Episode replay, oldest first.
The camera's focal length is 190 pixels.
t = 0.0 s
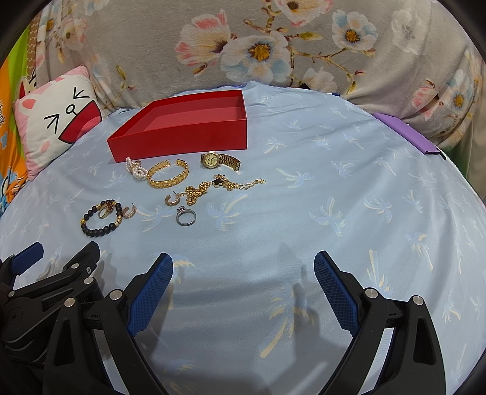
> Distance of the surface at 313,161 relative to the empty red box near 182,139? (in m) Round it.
0.20 m
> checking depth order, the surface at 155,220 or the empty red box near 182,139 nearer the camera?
the surface at 155,220
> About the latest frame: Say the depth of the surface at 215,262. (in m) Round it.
0.15 m
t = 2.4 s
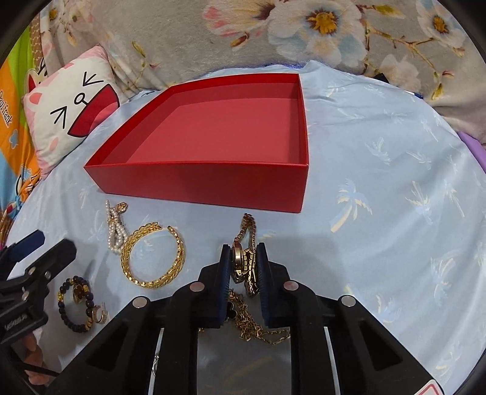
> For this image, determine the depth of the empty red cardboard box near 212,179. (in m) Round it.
0.13 m
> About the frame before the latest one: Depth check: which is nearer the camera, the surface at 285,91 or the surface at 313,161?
the surface at 313,161
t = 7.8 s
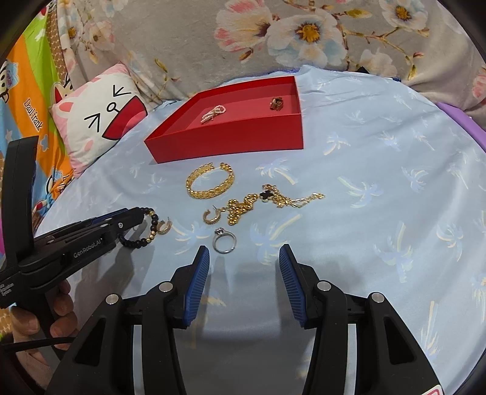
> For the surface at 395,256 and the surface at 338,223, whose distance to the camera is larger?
the surface at 338,223
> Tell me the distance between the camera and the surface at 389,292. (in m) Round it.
0.09 m
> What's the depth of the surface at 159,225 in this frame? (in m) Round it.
0.19 m
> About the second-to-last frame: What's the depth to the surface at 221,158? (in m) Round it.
0.20 m
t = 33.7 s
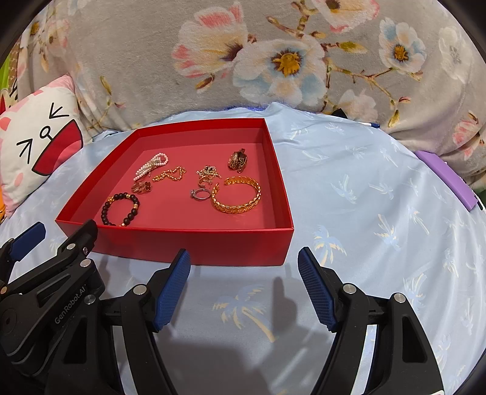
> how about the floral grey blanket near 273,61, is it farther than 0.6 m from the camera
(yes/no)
no
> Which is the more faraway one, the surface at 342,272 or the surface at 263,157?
the surface at 263,157
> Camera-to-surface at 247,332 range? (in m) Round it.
0.11 m
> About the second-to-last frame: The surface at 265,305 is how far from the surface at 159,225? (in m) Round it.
0.14 m
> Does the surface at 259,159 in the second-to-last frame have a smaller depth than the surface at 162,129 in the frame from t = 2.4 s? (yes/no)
yes
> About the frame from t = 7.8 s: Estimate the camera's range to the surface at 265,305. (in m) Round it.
0.11 m
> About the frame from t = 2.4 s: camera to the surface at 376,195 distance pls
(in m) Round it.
0.14 m
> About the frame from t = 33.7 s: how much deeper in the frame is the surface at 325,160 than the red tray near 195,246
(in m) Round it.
0.14 m
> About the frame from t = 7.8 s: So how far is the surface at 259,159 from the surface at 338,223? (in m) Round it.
0.13 m
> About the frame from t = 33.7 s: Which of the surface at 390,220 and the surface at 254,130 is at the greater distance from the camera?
the surface at 254,130
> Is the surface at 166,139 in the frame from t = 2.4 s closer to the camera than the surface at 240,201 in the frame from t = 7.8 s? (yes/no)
no
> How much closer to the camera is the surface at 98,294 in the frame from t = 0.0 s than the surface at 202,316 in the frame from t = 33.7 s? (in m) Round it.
0.04 m
